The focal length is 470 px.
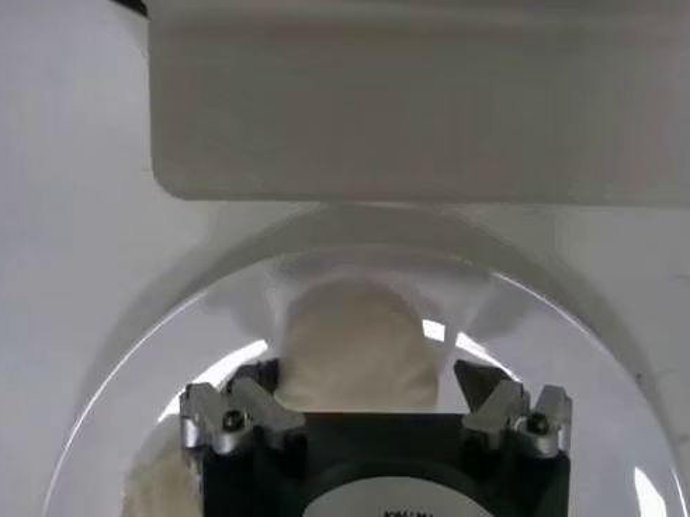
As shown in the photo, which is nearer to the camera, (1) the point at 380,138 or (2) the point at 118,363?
(2) the point at 118,363

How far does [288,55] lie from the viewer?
254 mm

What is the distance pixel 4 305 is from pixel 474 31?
0.29m

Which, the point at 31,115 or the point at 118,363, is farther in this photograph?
the point at 31,115

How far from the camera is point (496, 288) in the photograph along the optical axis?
0.23m

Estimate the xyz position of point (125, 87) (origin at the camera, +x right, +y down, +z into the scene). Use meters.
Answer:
(-0.119, -0.092, 0.253)

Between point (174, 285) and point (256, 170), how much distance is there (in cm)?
7.5

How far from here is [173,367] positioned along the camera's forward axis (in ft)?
0.75

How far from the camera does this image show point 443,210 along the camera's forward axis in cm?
25.0

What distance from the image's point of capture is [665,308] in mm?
248

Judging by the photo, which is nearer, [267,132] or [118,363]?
[118,363]

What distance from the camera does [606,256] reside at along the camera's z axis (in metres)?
0.25

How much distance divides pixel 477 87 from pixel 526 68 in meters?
0.03

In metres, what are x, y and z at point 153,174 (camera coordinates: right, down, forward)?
(-0.103, -0.045, 0.251)

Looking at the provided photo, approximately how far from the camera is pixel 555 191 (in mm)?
251

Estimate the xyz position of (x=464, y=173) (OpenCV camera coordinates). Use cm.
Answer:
(6.4, -4.6, 25.1)

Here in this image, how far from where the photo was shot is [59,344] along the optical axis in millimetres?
246

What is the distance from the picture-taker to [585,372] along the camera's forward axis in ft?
0.77

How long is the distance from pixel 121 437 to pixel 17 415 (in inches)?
2.61

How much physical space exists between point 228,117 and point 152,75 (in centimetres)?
4.8

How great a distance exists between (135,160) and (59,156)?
4.1 centimetres
